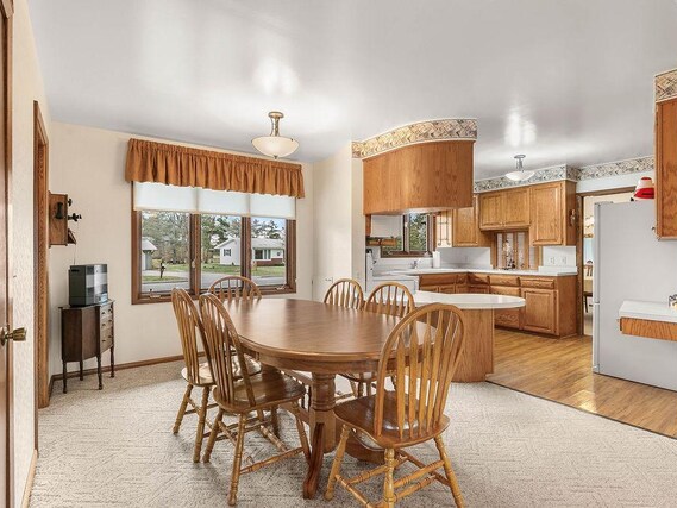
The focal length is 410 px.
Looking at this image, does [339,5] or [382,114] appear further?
[382,114]

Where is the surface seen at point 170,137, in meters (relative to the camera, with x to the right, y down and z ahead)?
(-1.68, -1.17, 4.13)

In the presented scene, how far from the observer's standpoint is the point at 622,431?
8.32 ft

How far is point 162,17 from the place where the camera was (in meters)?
2.09

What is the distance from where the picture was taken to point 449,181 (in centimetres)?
380

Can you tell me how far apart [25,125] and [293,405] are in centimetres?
193

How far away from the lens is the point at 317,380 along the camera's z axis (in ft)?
6.80

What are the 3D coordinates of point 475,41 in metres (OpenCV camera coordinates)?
(0.77, -1.20, 2.28)

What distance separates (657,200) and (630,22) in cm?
119

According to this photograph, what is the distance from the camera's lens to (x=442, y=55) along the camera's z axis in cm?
244

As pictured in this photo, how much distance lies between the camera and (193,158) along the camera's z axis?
167 inches

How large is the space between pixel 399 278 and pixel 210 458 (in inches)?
124

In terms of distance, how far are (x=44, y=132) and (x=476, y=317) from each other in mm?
3587

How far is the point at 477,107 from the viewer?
3.30m

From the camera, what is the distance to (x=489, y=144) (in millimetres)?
4351

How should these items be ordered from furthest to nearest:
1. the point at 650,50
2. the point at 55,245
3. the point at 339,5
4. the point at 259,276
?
the point at 259,276, the point at 55,245, the point at 650,50, the point at 339,5

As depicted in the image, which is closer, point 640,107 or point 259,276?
point 640,107

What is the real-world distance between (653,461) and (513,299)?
1592mm

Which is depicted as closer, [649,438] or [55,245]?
[649,438]

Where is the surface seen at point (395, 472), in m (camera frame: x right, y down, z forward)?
(0.30, 1.14, 2.11)

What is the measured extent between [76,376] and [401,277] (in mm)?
3445

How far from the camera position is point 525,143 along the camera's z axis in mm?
4280

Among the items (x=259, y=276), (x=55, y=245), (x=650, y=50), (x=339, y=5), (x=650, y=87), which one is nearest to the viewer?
(x=339, y=5)
